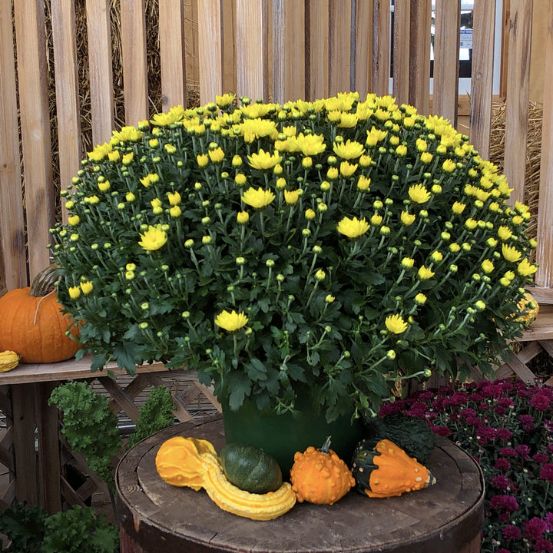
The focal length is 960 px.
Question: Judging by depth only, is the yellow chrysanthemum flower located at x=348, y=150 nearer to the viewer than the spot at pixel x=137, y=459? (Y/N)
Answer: Y

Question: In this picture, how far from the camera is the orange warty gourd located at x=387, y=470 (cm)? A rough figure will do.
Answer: approx. 139 cm

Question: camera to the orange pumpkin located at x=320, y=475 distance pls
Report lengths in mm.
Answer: approx. 1357 mm

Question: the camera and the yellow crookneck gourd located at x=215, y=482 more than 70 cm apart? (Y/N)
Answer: Y

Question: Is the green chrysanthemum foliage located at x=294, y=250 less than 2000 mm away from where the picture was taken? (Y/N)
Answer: Y

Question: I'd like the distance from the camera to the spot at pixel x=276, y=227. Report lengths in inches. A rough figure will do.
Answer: approx. 50 in

